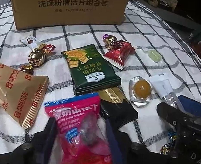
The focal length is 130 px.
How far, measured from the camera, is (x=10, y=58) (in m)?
0.174

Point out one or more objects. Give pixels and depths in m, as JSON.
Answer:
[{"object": "black-and-gold packet", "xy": [117, 108], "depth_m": 0.142}, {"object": "yellow jelly cup", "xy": [141, 90], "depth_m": 0.166}, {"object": "tan biscuit packet", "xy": [12, 91], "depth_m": 0.111}, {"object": "pink snack packet", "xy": [82, 139], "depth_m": 0.100}, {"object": "green cracker packet", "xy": [89, 67], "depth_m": 0.159}, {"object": "red packet", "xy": [118, 53], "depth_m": 0.196}]

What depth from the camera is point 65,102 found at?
12.9 centimetres

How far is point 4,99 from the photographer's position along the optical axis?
0.345 ft

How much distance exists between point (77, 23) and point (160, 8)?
7.685 ft

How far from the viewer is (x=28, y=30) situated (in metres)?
0.228

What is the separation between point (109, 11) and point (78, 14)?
0.068 m

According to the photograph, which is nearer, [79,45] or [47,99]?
[47,99]

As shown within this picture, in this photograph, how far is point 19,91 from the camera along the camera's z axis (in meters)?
0.117

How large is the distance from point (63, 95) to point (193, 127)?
143 millimetres

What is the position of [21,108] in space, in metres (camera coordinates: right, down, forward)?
(-0.078, 0.026, 0.115)

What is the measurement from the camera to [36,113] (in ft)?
0.422

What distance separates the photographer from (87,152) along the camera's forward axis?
0.096 metres

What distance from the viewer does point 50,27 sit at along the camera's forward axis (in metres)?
0.243

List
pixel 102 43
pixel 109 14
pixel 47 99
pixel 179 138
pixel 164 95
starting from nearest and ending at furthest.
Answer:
1. pixel 179 138
2. pixel 47 99
3. pixel 164 95
4. pixel 102 43
5. pixel 109 14

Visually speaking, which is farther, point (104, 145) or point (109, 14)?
point (109, 14)

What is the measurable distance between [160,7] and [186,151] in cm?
249.8

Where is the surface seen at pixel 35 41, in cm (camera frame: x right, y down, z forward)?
(-10.4, -6.7, 19.3)
